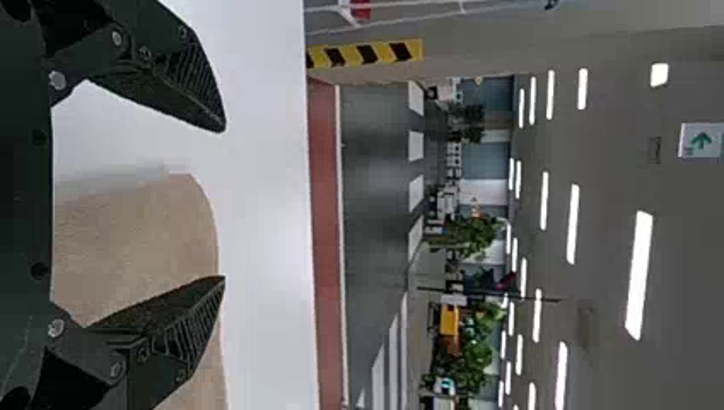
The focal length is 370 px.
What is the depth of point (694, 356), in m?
2.730
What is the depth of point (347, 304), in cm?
357.3
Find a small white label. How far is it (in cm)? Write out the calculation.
Location: (700, 140)
Edge pixels: (700, 123), (700, 158)
Apparent span = 158 − 123 = 35 px
Physical span ≈ 22.5 cm
Depth = focal length × physical span / apparent span = 370 × 22.5 / 35 = 237.9 cm
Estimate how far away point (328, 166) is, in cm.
306.0
